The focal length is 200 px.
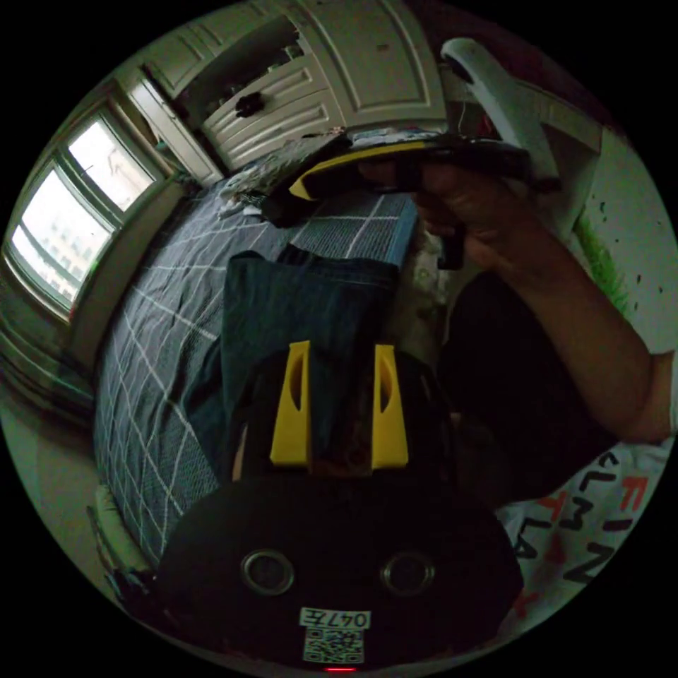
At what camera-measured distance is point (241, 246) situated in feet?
2.295

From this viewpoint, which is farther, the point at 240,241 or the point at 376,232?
the point at 240,241

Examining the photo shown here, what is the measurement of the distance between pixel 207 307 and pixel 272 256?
0.297m

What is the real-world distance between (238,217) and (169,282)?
57.2 cm

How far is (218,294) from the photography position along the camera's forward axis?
0.612 m

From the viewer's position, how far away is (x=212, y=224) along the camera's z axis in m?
0.977

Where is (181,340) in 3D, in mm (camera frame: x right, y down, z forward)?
(-588, -17, 601)

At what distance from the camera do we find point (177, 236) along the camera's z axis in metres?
1.235

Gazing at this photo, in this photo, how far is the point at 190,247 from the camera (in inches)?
38.24

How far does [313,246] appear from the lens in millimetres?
544

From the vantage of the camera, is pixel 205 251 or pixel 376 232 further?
pixel 205 251

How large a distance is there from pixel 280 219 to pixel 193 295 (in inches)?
19.38

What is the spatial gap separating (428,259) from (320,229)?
0.349 m

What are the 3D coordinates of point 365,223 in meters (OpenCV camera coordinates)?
(0.071, -0.353, 0.516)

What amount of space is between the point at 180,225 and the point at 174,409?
1.967 m

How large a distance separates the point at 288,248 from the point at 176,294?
717 millimetres

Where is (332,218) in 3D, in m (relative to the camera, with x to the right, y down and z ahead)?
(-0.028, -0.409, 0.571)

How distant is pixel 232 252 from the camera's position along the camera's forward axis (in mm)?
714

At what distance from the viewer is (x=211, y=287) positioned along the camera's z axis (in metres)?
0.661

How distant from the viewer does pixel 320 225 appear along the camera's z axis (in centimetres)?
57.5
